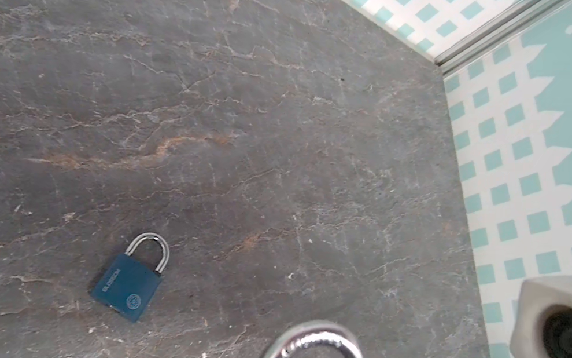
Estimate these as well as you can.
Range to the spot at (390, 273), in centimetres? 48 centimetres
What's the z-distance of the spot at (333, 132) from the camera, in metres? 0.50 metres
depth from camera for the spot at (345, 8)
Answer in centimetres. 60 centimetres
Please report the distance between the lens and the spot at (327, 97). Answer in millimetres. 514 millimetres
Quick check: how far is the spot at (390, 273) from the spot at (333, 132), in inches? 7 inches
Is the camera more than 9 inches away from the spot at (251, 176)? Yes
